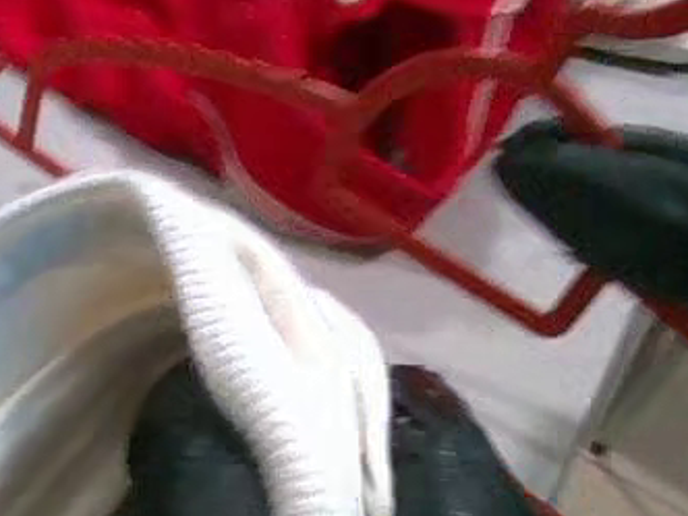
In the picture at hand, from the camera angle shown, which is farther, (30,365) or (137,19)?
(137,19)

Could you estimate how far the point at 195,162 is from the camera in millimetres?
344

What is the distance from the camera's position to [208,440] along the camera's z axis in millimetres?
66

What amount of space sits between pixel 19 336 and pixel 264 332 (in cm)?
3.1

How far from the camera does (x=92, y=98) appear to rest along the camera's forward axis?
0.35m

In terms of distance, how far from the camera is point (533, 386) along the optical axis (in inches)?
11.46

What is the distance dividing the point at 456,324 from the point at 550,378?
0.04 meters

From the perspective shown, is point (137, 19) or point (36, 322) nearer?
point (36, 322)

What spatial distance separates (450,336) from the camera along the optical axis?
30.0 cm

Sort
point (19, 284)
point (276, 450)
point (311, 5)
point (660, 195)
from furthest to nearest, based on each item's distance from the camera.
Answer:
point (311, 5) > point (660, 195) > point (19, 284) > point (276, 450)

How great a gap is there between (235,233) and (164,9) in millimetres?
315

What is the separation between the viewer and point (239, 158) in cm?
32.4

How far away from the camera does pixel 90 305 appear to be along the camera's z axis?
0.09 metres

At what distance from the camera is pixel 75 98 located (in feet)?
1.15

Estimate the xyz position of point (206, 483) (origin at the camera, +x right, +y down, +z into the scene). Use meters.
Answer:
(-0.010, 0.017, 0.062)

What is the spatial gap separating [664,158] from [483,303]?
132mm

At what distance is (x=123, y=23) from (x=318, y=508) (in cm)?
34.2

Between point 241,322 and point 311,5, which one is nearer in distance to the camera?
point 241,322

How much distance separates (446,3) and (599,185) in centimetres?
16.6

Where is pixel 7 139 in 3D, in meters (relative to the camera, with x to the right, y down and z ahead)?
(-0.132, -0.046, 0.323)

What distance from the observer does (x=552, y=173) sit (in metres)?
0.20

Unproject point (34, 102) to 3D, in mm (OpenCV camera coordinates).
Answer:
(-127, -64, 341)

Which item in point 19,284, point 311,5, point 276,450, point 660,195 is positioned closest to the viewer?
point 276,450
